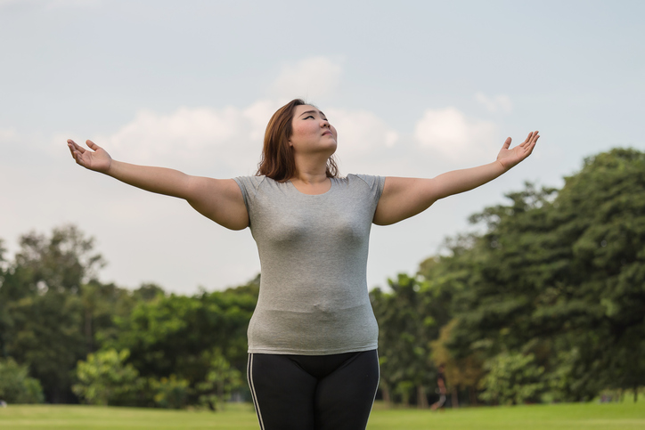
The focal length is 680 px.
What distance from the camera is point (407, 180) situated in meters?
2.73

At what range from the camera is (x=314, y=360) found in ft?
7.71

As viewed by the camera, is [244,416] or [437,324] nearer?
[244,416]

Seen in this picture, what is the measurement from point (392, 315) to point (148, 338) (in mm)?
12391

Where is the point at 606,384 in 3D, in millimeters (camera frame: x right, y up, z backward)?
(8325, -4966, -19906)

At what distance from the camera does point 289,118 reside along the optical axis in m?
2.64

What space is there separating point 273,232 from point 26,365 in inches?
1546

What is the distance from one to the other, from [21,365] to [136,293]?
1426cm

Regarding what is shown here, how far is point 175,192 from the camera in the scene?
2.40 metres

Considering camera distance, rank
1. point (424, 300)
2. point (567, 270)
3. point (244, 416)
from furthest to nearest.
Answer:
point (424, 300) > point (244, 416) > point (567, 270)

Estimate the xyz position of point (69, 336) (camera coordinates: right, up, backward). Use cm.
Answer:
(-1567, -752, -4209)

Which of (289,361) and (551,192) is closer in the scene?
(289,361)

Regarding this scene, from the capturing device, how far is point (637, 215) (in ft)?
58.3

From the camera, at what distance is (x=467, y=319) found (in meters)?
21.2

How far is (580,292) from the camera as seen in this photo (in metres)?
19.3

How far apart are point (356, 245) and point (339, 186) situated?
0.28 m

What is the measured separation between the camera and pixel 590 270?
19562 millimetres

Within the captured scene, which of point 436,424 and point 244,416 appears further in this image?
point 244,416

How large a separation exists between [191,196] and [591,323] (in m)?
18.8

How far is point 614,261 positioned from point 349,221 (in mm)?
17519

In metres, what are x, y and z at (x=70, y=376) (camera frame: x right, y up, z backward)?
(-15.57, -9.97, -41.97)

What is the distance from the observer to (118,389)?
31375 millimetres

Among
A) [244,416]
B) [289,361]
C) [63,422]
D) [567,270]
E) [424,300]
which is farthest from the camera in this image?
[424,300]
